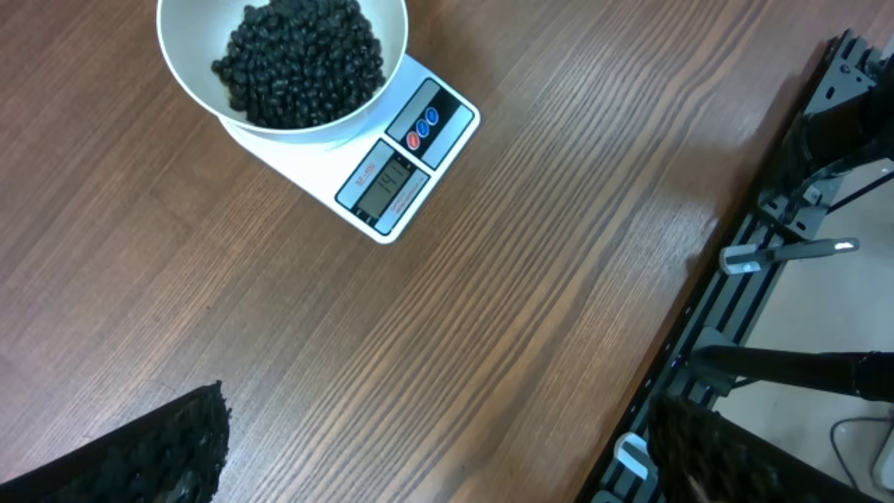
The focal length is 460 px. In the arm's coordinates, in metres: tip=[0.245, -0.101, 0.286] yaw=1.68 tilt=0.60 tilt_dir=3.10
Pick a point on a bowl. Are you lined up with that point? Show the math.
Bowl: pixel (183, 56)
Going straight down, the gripper lands at: (409, 339)
Error right in the picture ≈ -0.163 m
Error up in the picture ≈ 0.195 m
Picture right, in the arm's axes = (cos(yaw), sin(yaw)) = (cos(1.68), sin(1.68)) = (-0.109, 0.994)
Picture up, in the arm's axes = (-sin(yaw), cos(yaw)) = (-0.994, -0.109)
Move = error right × picture right + error up × picture up = -0.163 × (-0.109, 0.994) + 0.195 × (-0.994, -0.109) = (-0.176, -0.183) m
Target = tip + move = (0.245, -0.101) + (-0.176, -0.183) = (0.069, -0.284) m
Length of the move = √((-0.176)² + (-0.183)²) = 0.254 m
Lined up (within 0.02 m)? 0.254 ≥ 0.02, so no
